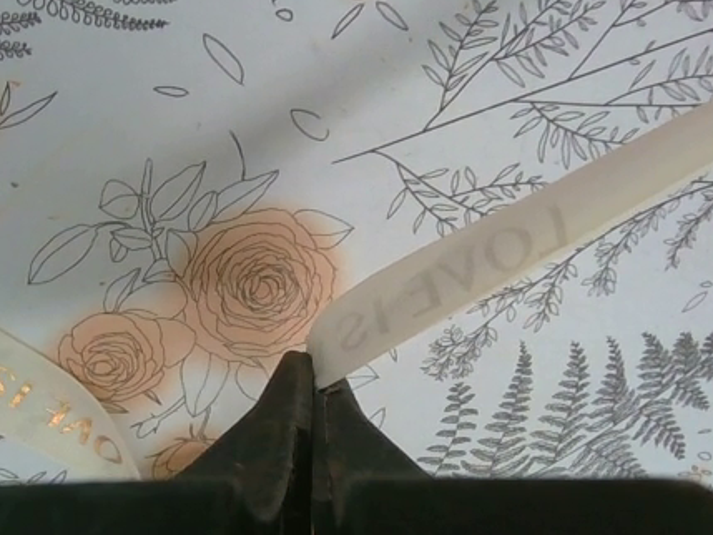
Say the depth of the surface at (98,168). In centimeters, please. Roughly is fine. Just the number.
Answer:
14
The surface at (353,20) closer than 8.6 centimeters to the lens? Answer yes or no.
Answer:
no
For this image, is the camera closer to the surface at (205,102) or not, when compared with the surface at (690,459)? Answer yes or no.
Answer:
yes
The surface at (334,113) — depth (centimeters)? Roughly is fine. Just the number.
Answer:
16
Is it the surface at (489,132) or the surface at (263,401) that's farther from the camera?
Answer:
surface at (489,132)
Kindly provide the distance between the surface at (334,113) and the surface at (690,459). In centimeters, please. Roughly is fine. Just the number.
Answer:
19
